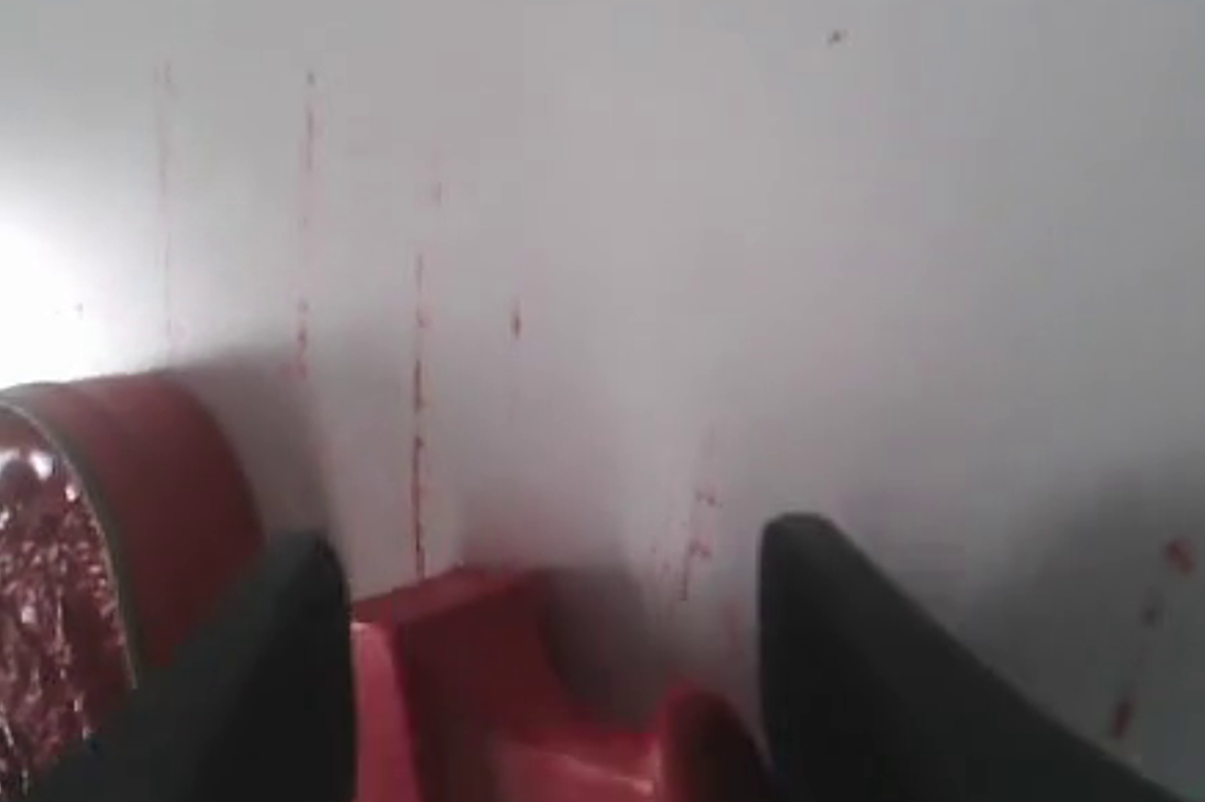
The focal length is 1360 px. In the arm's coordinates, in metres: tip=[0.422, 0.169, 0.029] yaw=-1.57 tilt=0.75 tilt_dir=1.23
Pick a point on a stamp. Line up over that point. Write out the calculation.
Stamp: pixel (539, 797)
Spot straight below the gripper: (686, 611)
Error right in the image ≈ -0.006 m
Error up in the image ≈ -0.017 m
Image right, in the arm's axes = (cos(yaw), sin(yaw)) = (cos(-1.57), sin(-1.57)) = (0.001, -1.000)
Image up, in the arm's axes = (-sin(yaw), cos(yaw)) = (1.000, 0.001)
Move = error right * image right + error up * image up = -0.006 * (0.001, -1.000) + (-0.017) * (1.000, 0.001) = (-0.017, 0.006) m
Goal = tip + move = (0.422, 0.169) + (-0.017, 0.006) = (0.405, 0.175) m
Distance to move = sqrt((-0.017)^2 + 0.006^2) = 0.018 m
Lined up before the move (within 0.02 m)? 0.018 < 0.02, so yes
